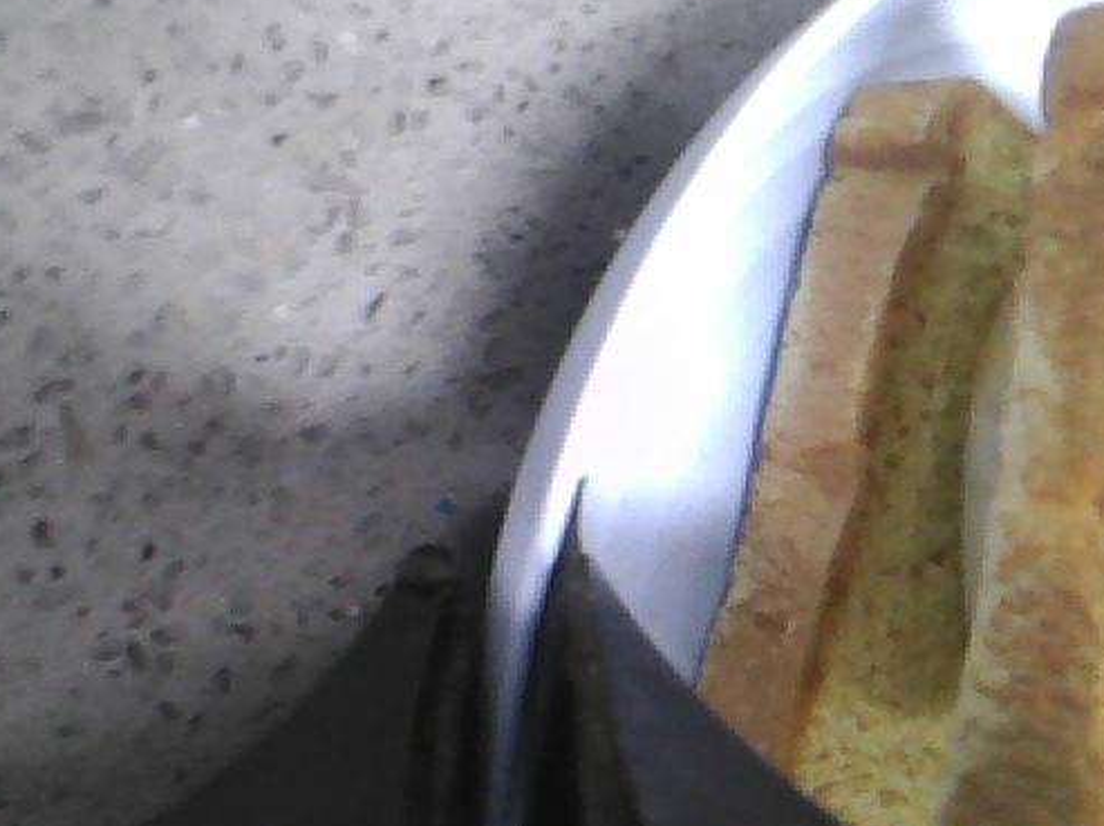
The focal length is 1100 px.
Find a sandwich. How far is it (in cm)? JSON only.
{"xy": [872, 641], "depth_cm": 14.0}
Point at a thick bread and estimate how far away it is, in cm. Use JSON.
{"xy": [910, 251], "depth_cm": 14.2}
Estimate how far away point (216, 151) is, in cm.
12.0
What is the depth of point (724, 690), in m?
0.14
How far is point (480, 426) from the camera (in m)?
0.14
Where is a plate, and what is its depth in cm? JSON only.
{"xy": [657, 395], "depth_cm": 14.1}
